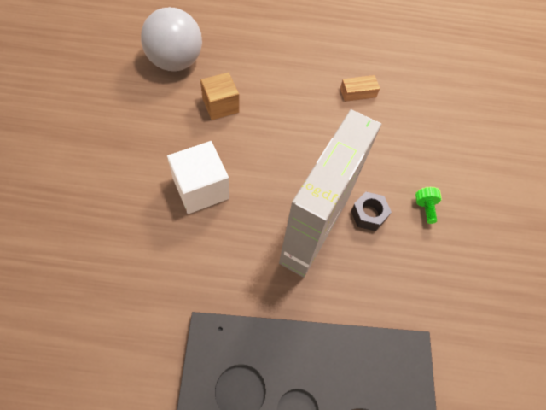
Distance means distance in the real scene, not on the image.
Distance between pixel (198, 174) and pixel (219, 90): 11 centimeters
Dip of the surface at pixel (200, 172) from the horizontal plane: 0°
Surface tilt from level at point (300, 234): 90°
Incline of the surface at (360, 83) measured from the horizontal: 0°
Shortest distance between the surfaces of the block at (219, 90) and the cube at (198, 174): 6 centimeters
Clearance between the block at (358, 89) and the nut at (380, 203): 13 centimeters
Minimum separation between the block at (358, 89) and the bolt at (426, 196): 13 centimeters
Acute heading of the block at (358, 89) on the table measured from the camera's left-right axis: 12°
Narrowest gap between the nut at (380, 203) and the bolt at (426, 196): 3 centimeters
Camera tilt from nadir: 27°
